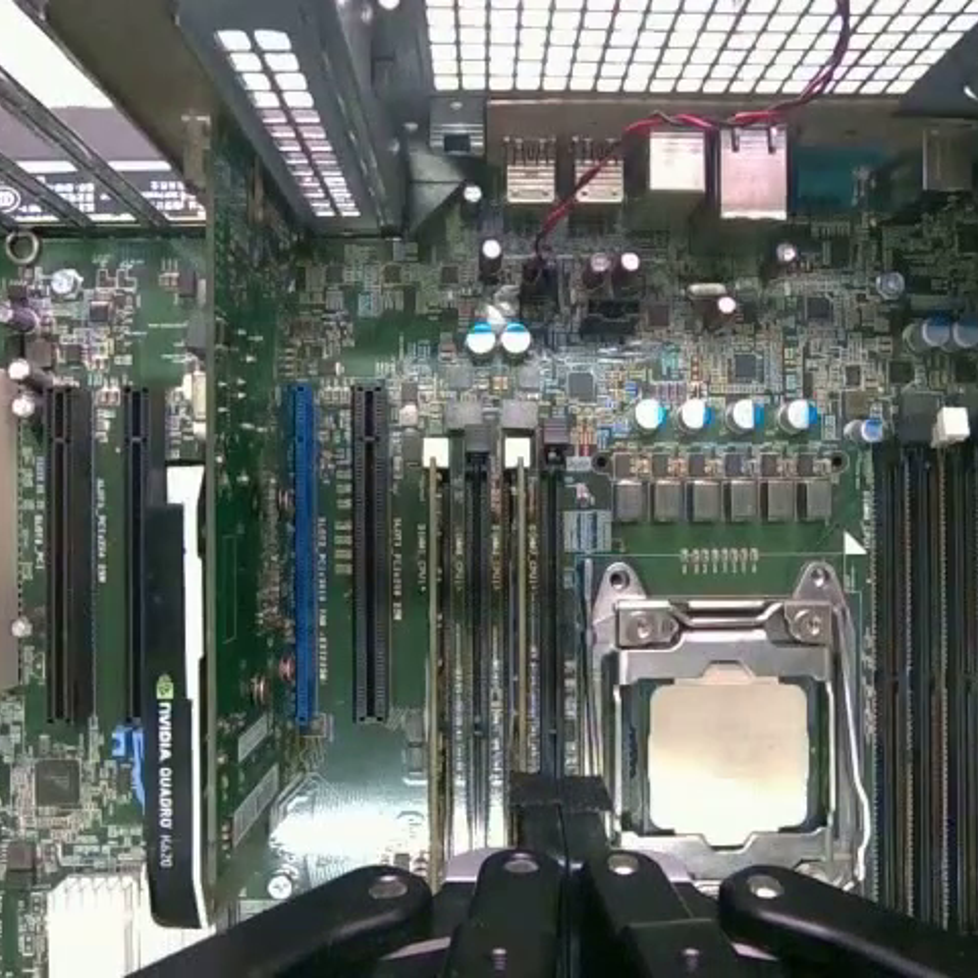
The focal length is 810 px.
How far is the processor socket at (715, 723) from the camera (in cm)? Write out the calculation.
Physical size: about 7.4 cm
Endpoints: (591, 723), (856, 723)
Apparent size = 856 - 591 = 265 px
Distance = focal length * physical size / apparent size = 810 * 7.4 / 265 = 22.6 cm
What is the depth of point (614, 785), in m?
0.219
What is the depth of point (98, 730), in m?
0.220
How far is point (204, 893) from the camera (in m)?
0.153
